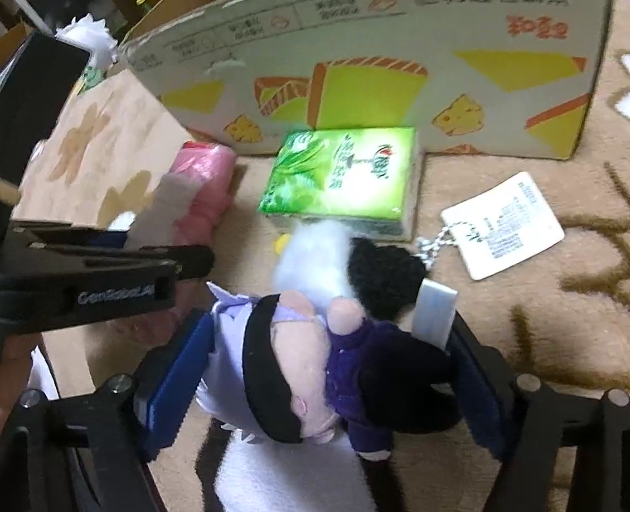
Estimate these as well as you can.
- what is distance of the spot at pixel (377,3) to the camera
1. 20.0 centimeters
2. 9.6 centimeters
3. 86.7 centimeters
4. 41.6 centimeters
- 2
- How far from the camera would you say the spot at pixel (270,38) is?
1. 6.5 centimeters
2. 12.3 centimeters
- 2
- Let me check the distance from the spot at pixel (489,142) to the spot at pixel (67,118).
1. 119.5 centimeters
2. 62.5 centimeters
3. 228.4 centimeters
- 2
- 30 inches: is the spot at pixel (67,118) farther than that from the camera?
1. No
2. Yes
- 1
